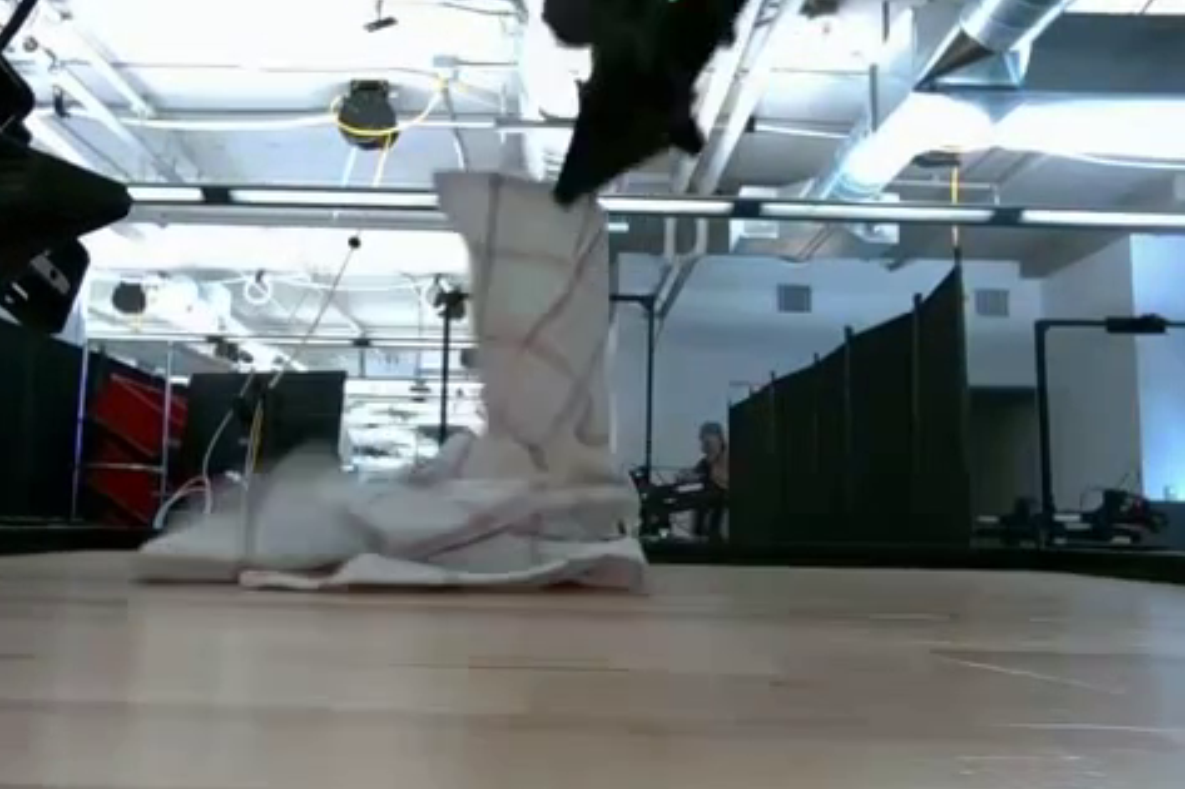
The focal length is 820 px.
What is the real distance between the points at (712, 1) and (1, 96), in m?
0.38
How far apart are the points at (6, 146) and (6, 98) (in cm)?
7.6
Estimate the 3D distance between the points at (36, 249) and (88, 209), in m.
0.04
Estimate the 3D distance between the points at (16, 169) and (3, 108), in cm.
8.1
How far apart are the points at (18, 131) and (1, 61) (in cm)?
4.0
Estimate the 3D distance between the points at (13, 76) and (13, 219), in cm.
10.4
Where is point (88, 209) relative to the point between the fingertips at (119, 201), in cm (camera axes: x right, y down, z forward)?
-1.0, 0.5, -0.7
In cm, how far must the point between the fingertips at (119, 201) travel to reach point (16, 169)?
4.3
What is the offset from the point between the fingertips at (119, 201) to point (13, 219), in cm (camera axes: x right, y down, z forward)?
-4.0, 1.1, -1.1
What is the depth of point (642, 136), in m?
0.51
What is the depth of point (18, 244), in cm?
37.1
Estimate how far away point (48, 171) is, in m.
0.36
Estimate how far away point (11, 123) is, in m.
0.42
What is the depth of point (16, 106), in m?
0.42
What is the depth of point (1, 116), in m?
0.41
